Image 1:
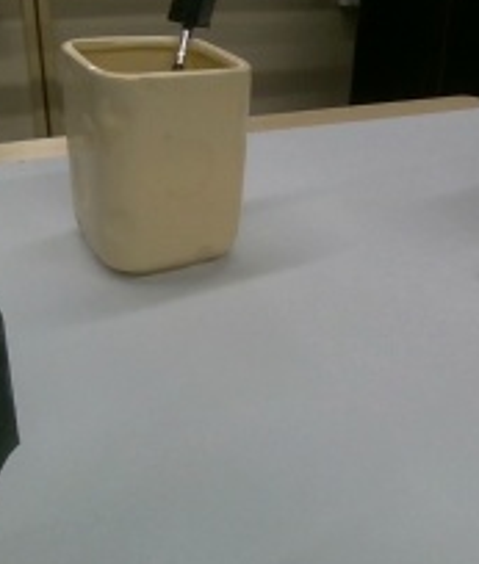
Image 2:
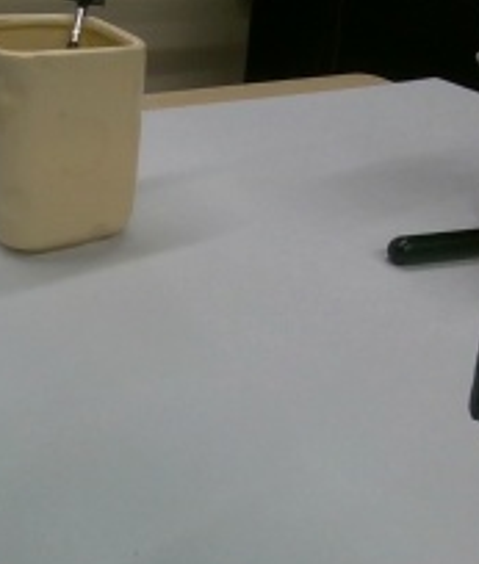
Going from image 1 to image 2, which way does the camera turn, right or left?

right

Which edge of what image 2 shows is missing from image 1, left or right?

right

